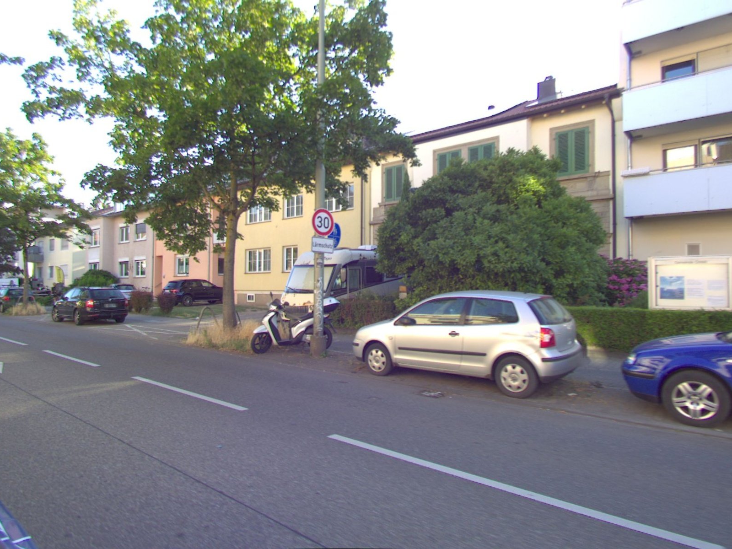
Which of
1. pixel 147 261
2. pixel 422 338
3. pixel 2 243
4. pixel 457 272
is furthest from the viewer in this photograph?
pixel 2 243

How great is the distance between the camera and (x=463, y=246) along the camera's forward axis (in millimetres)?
10977

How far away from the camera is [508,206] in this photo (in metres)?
11.9

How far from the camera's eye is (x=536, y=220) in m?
10.9

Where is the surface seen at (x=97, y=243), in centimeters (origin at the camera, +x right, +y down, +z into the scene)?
(-2533, -288, 4207)

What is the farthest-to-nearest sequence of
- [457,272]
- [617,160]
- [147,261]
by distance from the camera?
[147,261] → [617,160] → [457,272]

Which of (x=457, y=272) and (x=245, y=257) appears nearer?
(x=457, y=272)

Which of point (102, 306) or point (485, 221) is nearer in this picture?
point (485, 221)

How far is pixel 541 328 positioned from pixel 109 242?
145 feet

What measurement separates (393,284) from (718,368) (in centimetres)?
1300

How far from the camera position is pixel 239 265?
29.4m

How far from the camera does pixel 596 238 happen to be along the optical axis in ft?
41.0

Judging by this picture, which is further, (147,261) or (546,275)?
(147,261)

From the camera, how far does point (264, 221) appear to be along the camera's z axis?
93.1 ft

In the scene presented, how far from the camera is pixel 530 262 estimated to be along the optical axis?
10.3 meters

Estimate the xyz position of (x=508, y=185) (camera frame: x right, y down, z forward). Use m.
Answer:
(3.58, -2.19, 11.65)

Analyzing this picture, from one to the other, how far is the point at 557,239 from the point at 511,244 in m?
1.14

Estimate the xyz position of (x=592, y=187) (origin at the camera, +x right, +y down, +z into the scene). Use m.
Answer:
(8.09, -3.02, 16.67)

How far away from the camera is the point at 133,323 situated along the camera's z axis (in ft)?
62.3

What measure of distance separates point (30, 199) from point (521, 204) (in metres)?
22.2

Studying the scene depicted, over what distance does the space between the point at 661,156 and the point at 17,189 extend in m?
27.8

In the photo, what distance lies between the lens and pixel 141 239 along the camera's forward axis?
128 ft

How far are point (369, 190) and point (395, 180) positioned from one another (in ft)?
5.04
